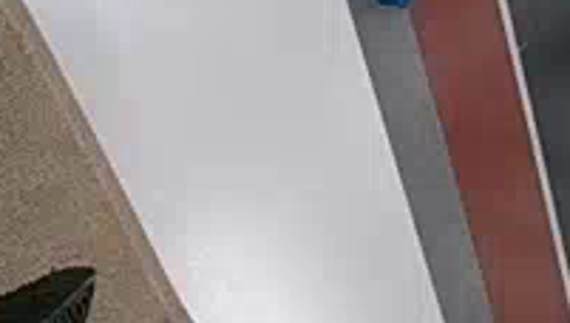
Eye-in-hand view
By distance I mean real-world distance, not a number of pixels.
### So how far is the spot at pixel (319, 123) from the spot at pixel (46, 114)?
17.9cm.

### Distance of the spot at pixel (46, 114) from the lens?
26.1cm.

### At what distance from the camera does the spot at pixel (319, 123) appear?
39.3cm.

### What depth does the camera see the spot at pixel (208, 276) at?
32.1cm.

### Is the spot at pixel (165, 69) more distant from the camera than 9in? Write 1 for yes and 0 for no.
1

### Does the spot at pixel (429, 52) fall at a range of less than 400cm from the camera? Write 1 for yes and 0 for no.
1

